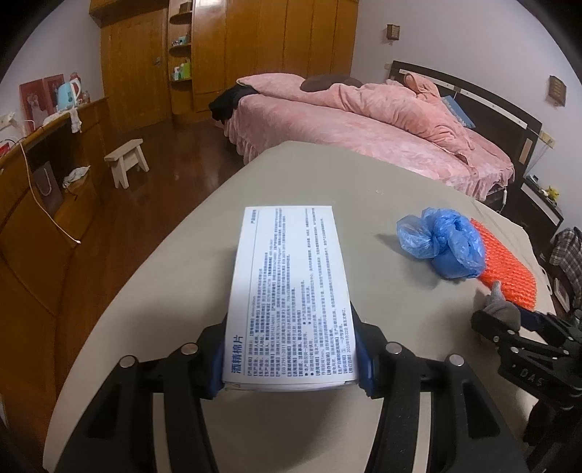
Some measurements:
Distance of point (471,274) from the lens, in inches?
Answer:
I'd estimate 7 inches.
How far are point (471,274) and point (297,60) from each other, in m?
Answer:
Around 3.25 metres, point to point.
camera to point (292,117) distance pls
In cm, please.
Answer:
It's about 76 centimetres away.
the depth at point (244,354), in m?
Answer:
It's about 0.08 metres away.
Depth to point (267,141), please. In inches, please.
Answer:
It's roughly 36 inches from the lens.
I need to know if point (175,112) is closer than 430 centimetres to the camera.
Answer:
Yes
